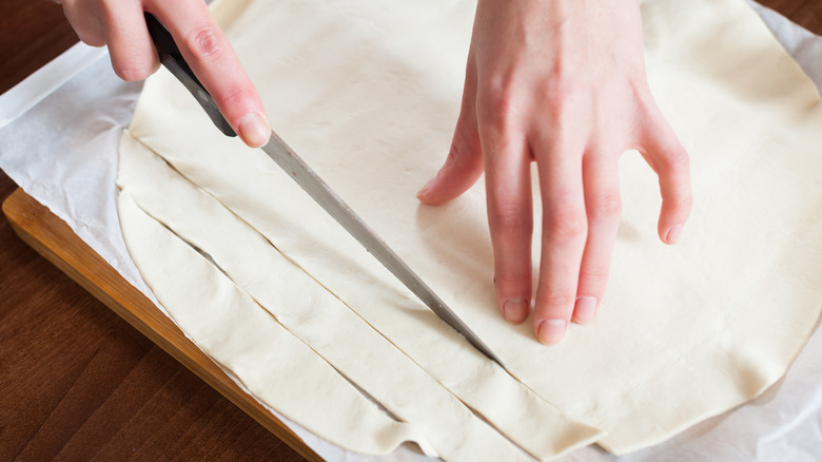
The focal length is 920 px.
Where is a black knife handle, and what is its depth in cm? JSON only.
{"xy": [184, 72], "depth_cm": 37.5}
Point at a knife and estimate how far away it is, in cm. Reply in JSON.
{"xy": [313, 187], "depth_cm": 39.5}
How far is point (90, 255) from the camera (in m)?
0.456
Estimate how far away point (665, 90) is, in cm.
50.0
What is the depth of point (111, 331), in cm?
44.7
